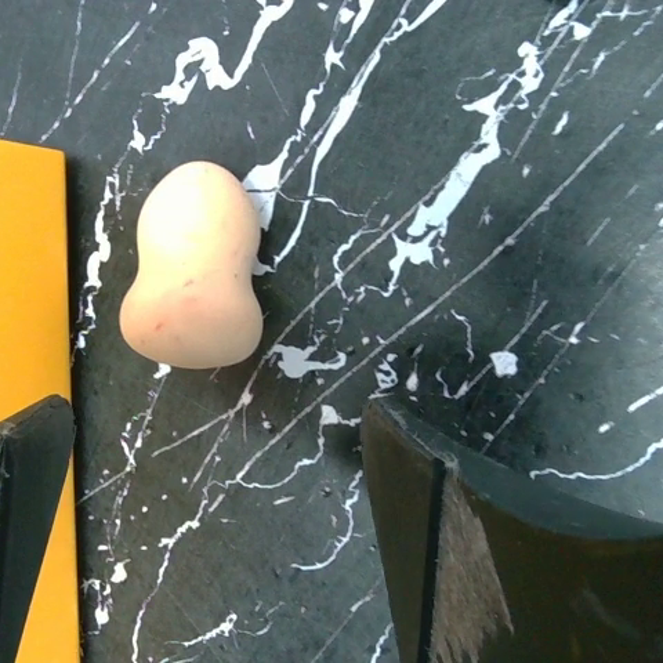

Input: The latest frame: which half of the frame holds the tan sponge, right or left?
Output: left
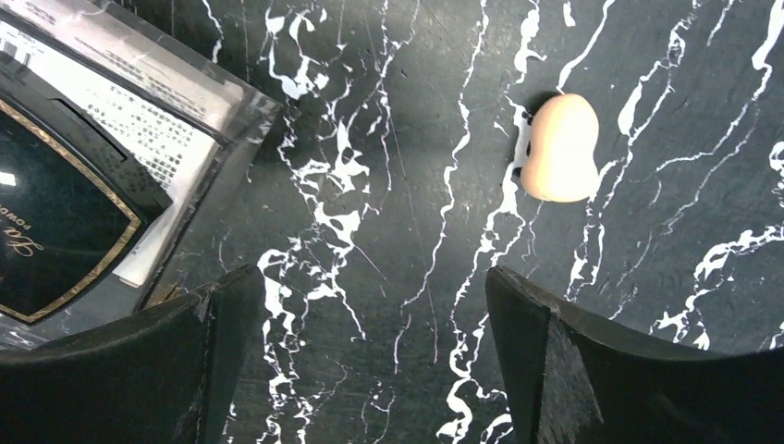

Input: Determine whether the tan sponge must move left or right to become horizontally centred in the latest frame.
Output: left
